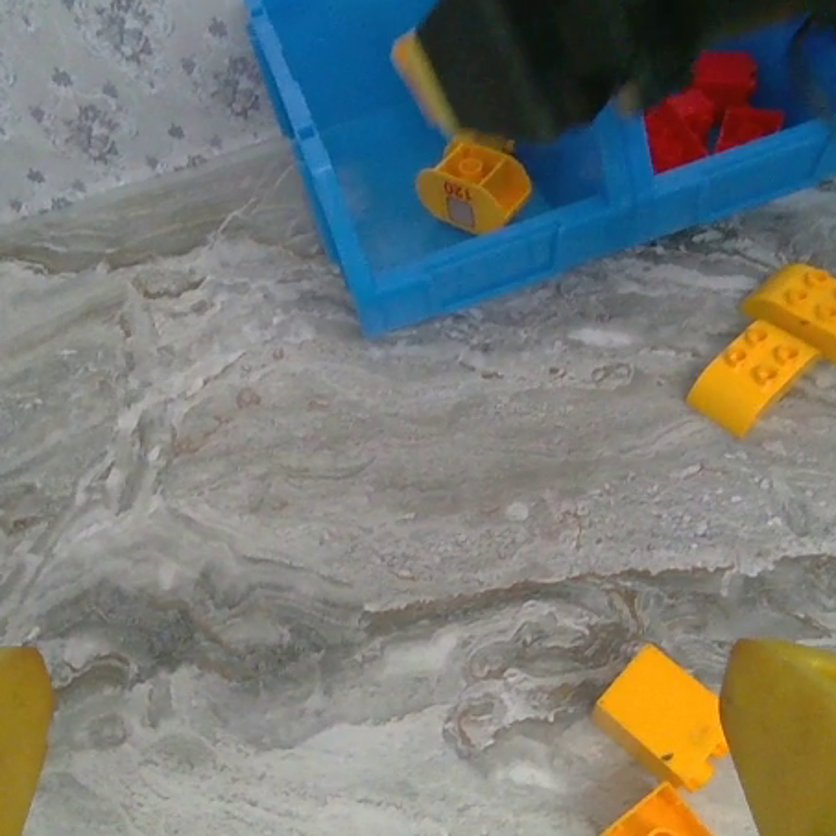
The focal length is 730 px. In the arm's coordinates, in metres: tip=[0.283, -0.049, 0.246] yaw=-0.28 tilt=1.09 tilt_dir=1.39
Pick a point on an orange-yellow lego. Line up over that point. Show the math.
Orange-yellow lego: at (654, 711)
Going straight down, the gripper lands: below the picture
Error right in the picture: about 0.066 m
Error up in the picture: about 0.042 m
Picture right, in the arm's axes = (cos(yaw), sin(yaw)) = (cos(-0.28), sin(-0.28)) = (0.961, -0.276)
Picture up, in the arm's axes = (-sin(yaw), cos(yaw)) = (0.276, 0.961)
Move = error right * picture right + error up * picture up = 0.066 * (0.961, -0.276) + 0.042 * (0.276, 0.961) = (0.075, 0.022) m
Target = tip + move = (0.283, -0.049) + (0.075, 0.022) = (0.358, -0.027) m
Length of the move = sqrt(0.075^2 + 0.022^2) = 0.078 m
Already lined up (within 0.02 m)? 0.078 >= 0.02, so no
